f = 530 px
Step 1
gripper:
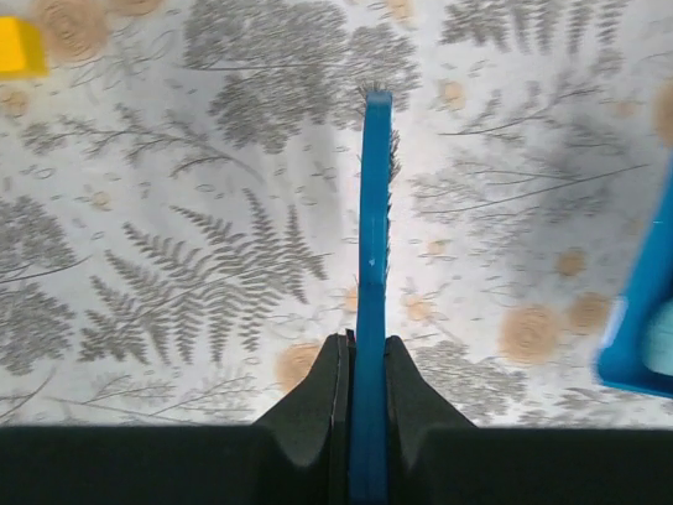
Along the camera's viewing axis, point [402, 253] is 0.330 m out.
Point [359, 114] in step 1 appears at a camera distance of 0.315 m.
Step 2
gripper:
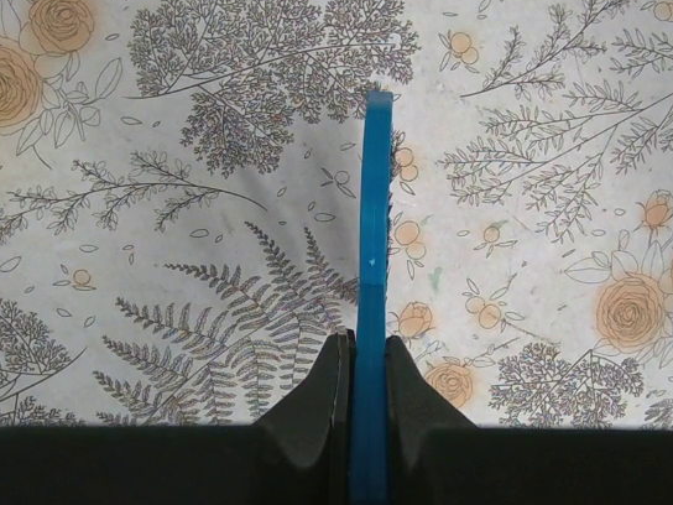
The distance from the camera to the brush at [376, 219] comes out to 0.135 m.
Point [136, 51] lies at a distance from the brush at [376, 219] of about 0.175 m.
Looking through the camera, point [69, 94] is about 0.253 m away.
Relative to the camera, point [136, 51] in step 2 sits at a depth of 0.252 m.
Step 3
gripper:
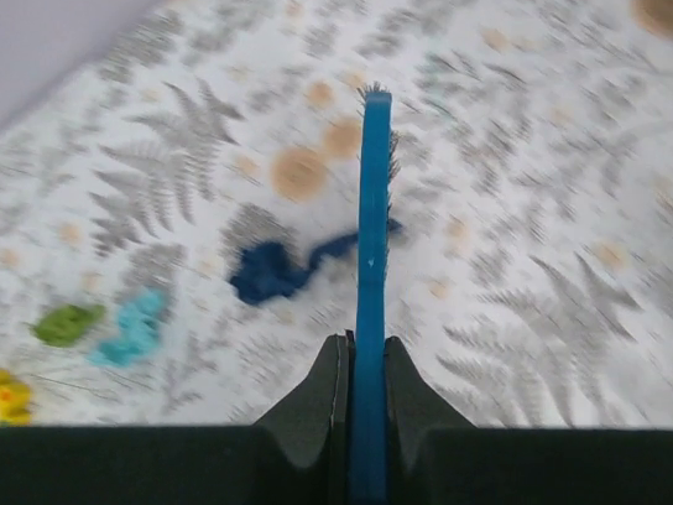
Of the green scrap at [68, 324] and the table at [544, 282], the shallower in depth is the table.
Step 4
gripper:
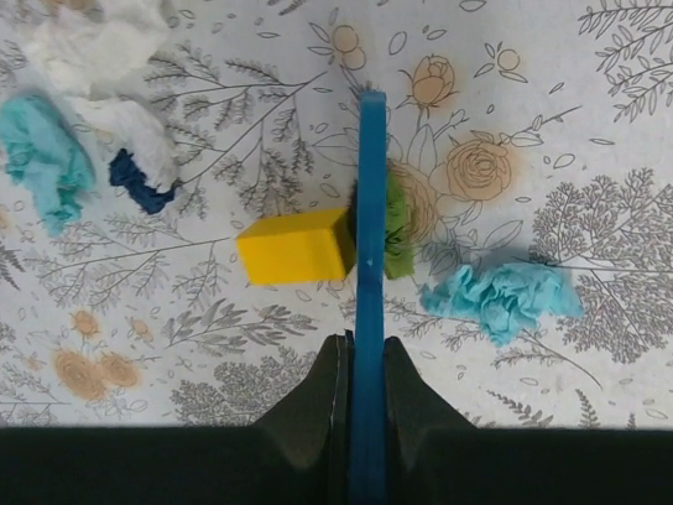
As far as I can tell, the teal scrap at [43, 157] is 0.284 m from the camera.
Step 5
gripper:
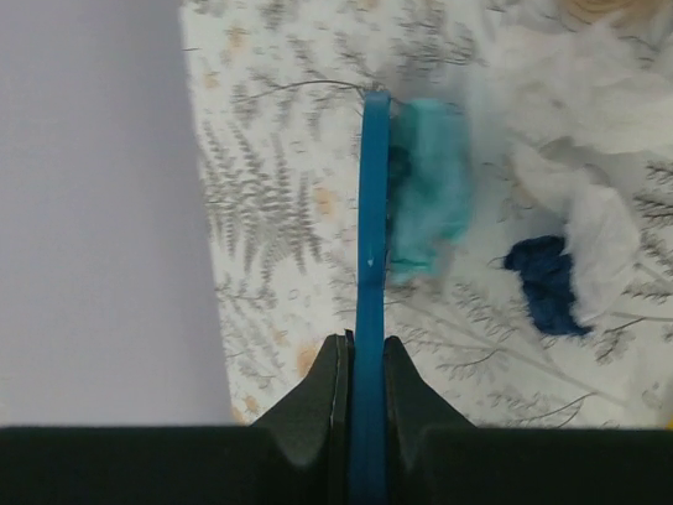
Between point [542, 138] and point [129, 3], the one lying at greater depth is point [129, 3].
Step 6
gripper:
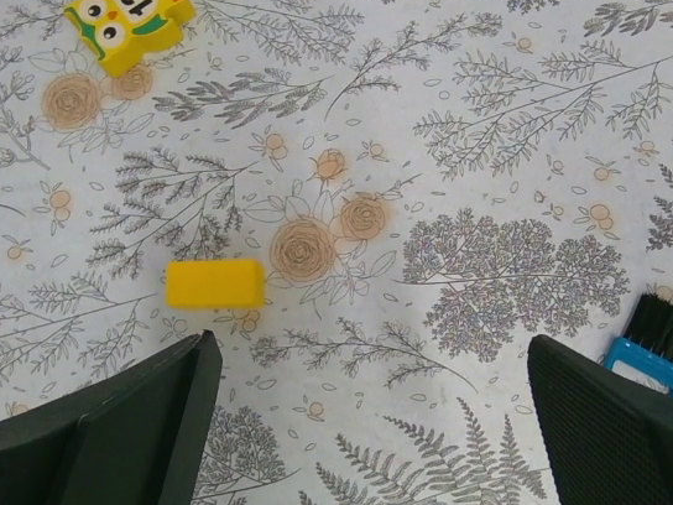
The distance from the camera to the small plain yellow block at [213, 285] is 0.298 m.
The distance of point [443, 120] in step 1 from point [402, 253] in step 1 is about 0.083 m.
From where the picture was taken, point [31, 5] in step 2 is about 0.250 m away.
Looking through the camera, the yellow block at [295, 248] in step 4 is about 0.236 m away.
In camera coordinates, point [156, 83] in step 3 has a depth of 0.426 m.
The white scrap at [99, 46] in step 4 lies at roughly 0.237 m from the camera.
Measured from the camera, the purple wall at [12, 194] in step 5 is 0.341 m away.
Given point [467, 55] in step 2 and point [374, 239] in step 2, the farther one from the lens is point [467, 55] in step 2.
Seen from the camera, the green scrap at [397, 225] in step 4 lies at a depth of 0.233 m.
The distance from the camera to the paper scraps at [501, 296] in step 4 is 0.222 m.
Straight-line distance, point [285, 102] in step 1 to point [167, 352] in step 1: 0.166 m.
